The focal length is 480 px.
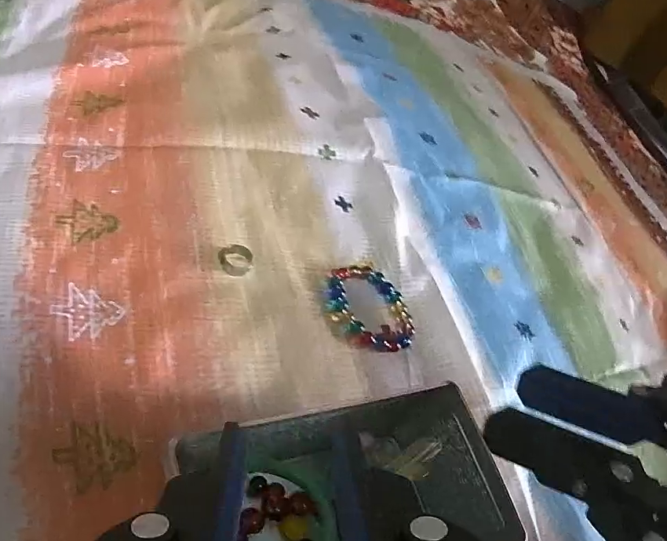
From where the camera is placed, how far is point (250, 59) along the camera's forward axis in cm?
47.0

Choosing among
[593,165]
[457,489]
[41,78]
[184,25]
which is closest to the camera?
[457,489]

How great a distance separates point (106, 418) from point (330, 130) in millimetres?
318

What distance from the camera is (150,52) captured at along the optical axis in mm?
415

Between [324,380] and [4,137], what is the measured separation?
290mm

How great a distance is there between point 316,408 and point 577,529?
0.211 meters

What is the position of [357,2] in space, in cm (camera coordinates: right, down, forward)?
(4.8, -44.8, 71.7)

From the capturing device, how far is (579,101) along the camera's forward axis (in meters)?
0.944

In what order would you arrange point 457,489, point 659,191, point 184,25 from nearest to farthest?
point 457,489
point 184,25
point 659,191

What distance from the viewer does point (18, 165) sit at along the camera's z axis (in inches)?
11.00

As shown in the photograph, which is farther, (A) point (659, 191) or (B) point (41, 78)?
(A) point (659, 191)

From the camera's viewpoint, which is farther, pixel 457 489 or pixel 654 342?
pixel 654 342

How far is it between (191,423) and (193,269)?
100mm

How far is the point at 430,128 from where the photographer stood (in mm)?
523

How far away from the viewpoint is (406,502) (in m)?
0.083

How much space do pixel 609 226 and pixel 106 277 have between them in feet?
2.109

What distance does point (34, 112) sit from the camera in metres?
0.313

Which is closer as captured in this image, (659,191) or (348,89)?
(348,89)

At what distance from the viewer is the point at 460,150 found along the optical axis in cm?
52.5

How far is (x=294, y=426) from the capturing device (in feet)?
0.621

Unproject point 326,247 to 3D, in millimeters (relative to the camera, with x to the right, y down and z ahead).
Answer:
(-5, -17, 347)

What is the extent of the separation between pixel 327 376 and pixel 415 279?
11.6 cm

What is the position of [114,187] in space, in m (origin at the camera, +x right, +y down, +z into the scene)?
(-0.148, -0.059, 0.302)
